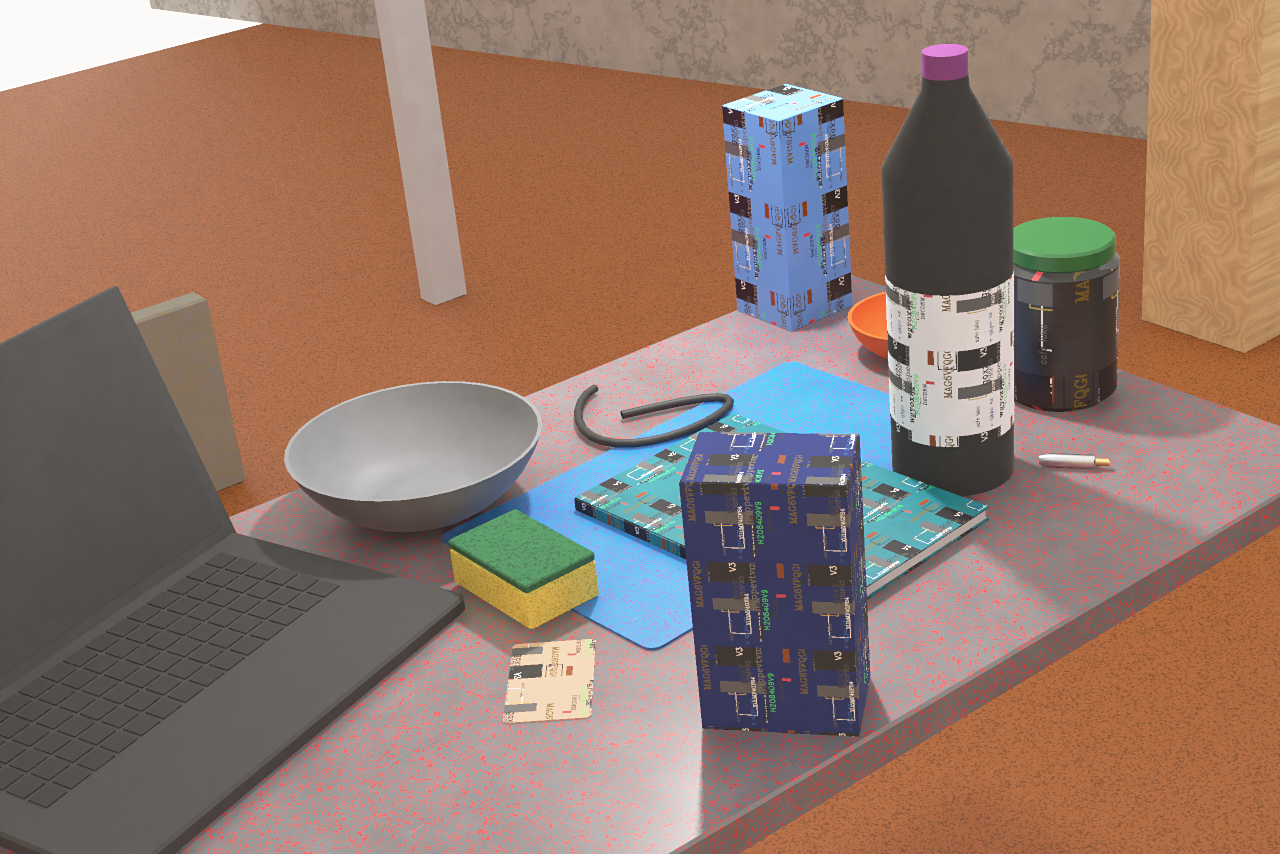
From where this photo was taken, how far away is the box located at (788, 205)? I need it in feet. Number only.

5.1

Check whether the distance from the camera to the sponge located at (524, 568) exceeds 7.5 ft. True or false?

False.

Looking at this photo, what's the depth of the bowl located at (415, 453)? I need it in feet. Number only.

4.7

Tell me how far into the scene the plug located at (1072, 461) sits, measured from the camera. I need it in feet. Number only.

4.4

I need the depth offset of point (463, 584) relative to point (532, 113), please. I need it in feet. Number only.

-11.7

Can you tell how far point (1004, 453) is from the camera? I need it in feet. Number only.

4.3

